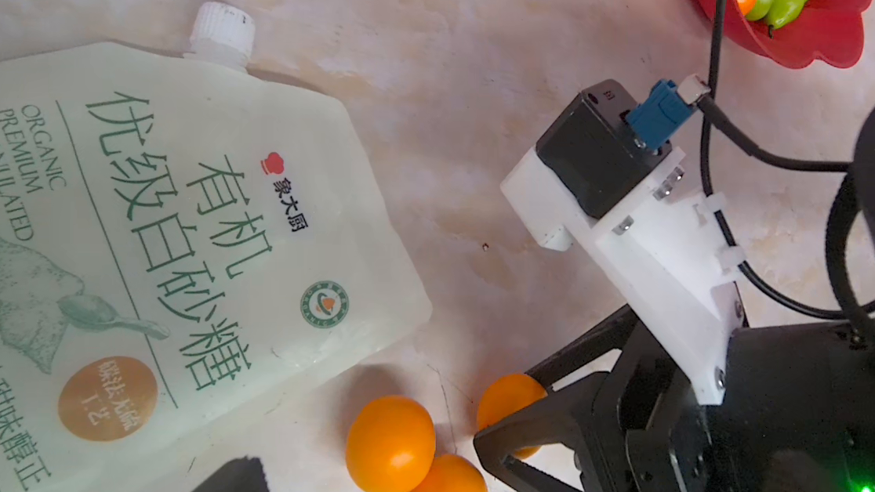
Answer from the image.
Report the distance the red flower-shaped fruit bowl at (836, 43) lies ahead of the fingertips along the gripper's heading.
about 332 mm
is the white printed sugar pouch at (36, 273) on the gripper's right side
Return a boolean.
false
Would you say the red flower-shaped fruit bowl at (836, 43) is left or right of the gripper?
right
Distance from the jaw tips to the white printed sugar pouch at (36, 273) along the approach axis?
about 76 mm
